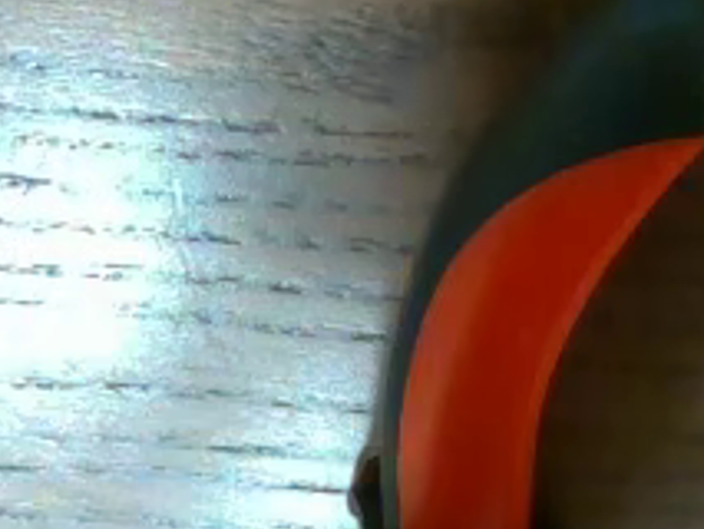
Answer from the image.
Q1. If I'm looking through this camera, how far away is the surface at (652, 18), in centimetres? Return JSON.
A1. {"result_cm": 7.1}

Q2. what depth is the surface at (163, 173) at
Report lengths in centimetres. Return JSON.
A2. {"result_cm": 8.4}

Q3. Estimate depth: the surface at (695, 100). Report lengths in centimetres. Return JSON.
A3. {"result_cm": 7.2}

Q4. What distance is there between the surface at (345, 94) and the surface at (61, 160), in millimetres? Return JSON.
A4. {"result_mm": 23}

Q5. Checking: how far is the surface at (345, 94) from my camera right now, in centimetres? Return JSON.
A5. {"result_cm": 7.9}

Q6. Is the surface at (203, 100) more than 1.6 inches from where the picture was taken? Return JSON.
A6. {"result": true}

